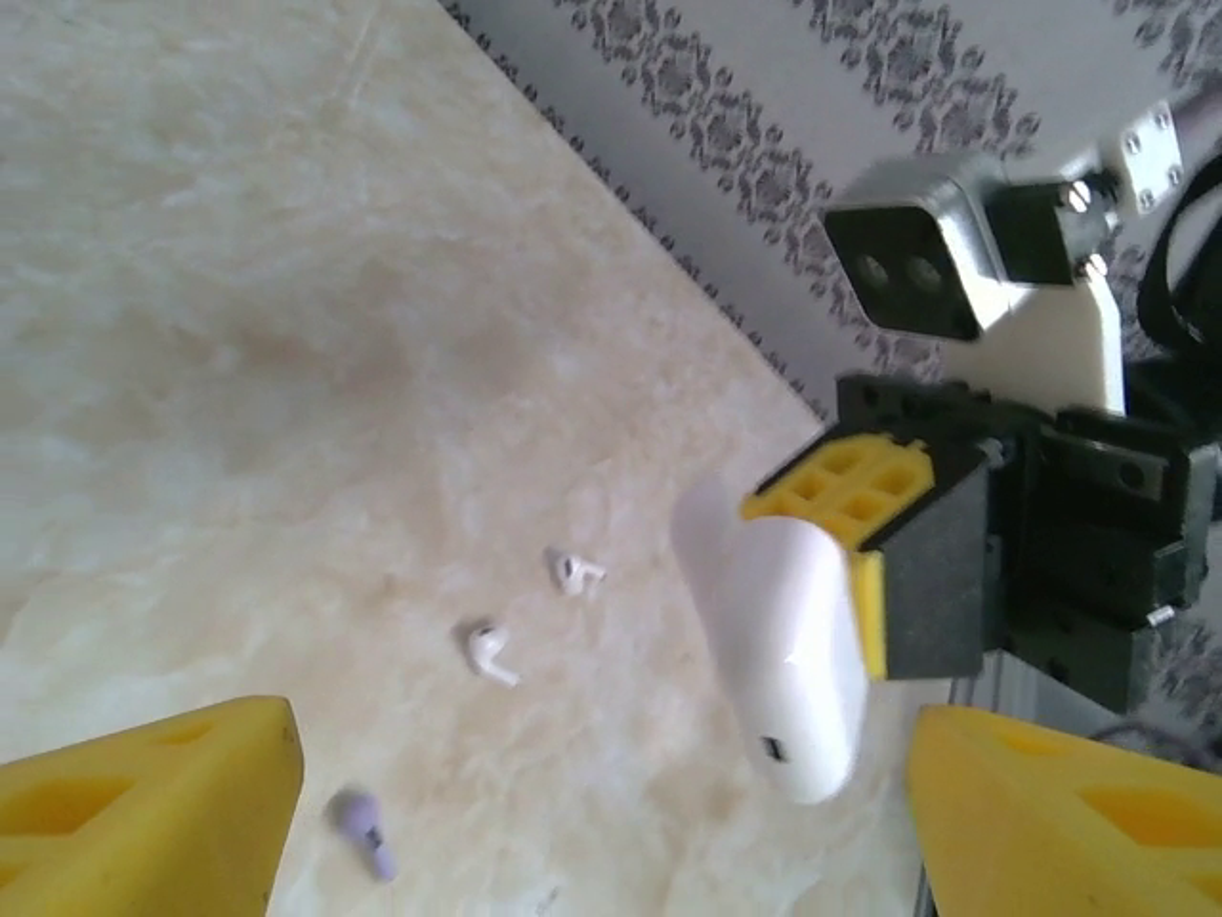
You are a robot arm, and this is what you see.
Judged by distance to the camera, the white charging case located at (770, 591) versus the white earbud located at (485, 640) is closer.
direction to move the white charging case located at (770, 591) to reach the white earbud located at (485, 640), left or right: left
